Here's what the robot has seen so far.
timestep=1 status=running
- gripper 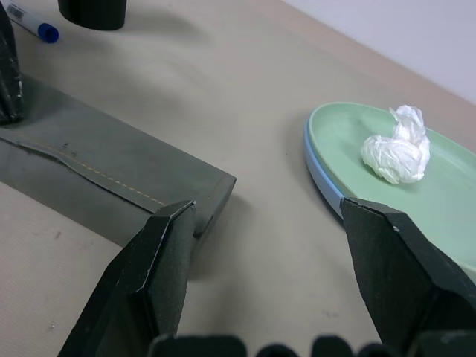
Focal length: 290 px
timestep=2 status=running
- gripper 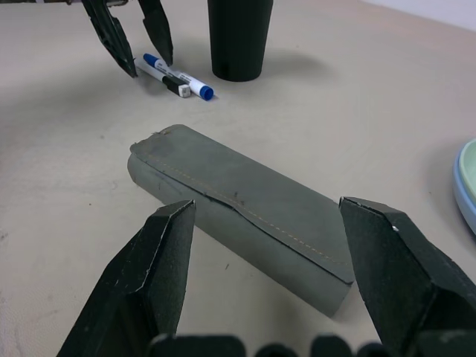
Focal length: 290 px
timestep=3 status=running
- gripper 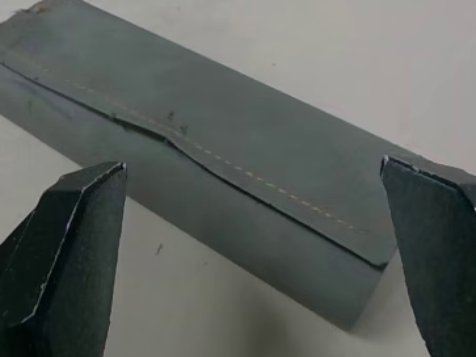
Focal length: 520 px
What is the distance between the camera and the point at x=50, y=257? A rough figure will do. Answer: Seen from the camera, the point at x=50, y=257 lies at a depth of 0.07m.
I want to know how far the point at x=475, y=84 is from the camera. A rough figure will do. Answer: The distance between the camera and the point at x=475, y=84 comes out to 0.22m.
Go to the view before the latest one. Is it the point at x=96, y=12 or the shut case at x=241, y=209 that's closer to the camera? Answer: Measured from the camera, the closer of the point at x=96, y=12 and the shut case at x=241, y=209 is the shut case at x=241, y=209.
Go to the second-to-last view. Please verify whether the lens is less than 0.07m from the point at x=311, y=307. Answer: no
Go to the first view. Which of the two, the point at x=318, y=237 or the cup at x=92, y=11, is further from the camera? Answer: Comparing the cup at x=92, y=11 and the point at x=318, y=237, the more distant object is the cup at x=92, y=11.
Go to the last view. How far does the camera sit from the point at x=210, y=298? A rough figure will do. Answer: The image puts the point at x=210, y=298 at a depth of 0.15m.
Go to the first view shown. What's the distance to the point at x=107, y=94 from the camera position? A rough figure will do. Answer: The point at x=107, y=94 has a depth from the camera of 0.20m.
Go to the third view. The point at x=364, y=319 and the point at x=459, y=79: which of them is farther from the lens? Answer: Depth comparison of the point at x=364, y=319 and the point at x=459, y=79: the farther is the point at x=459, y=79.
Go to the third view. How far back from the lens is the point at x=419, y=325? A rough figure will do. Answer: The z-distance from the camera to the point at x=419, y=325 is 0.09m.
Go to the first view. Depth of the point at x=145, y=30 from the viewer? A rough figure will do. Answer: The point at x=145, y=30 is at a depth of 0.30m.
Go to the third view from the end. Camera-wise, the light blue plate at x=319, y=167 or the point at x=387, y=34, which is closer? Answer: Depth-wise, of the light blue plate at x=319, y=167 and the point at x=387, y=34, the nearer is the light blue plate at x=319, y=167.
